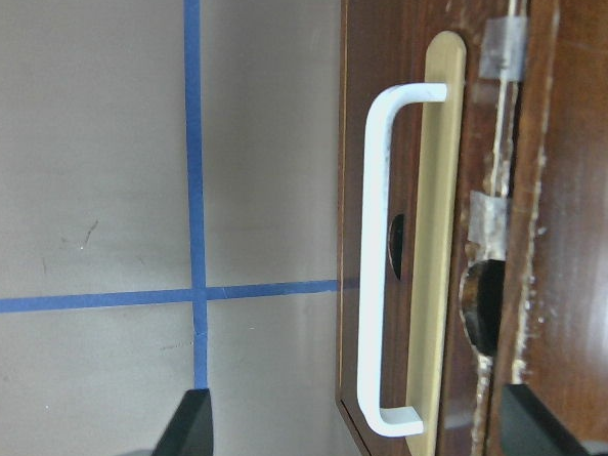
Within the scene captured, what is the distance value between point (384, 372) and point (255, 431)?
0.183 m

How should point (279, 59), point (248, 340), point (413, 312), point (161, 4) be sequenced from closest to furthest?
point (413, 312) → point (161, 4) → point (279, 59) → point (248, 340)

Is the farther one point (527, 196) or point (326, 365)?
point (326, 365)

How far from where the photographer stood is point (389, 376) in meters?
0.258

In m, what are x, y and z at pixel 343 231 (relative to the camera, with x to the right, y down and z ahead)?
(0.030, 0.002, 0.359)

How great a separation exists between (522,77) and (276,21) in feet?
0.696

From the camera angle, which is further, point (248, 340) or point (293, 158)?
point (248, 340)

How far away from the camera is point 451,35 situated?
18.6 cm

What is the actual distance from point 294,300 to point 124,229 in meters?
0.138

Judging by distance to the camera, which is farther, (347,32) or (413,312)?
(347,32)

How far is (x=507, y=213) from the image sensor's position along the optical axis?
169 mm

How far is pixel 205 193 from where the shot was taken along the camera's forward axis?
13.44 inches

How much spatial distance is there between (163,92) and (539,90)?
0.244 meters

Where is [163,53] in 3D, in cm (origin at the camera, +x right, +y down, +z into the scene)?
(-9.2, -11.4, 31.3)

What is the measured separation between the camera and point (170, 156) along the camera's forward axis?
0.330m

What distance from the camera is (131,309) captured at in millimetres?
349

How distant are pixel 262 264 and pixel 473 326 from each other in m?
0.201

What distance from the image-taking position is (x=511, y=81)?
0.524 ft

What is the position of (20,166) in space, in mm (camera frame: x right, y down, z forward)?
(-183, -40, 311)

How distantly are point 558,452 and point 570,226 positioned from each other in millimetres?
81

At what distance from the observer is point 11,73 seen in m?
0.297

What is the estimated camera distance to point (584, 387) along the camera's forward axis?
0.182 m

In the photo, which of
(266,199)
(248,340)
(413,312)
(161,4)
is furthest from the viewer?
(248,340)
